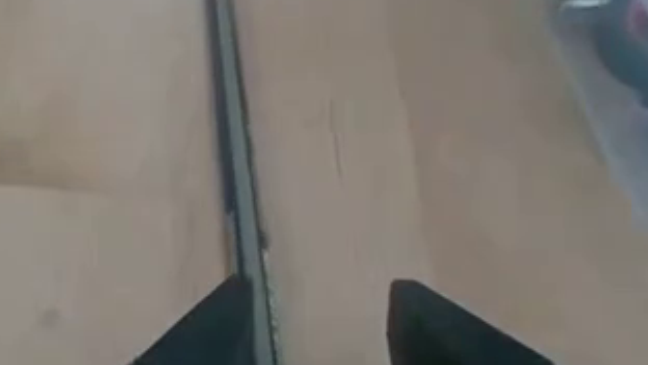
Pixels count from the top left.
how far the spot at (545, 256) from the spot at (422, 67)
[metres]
0.063
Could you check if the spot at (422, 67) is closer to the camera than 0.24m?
Yes.
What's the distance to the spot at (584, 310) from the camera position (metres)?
0.142
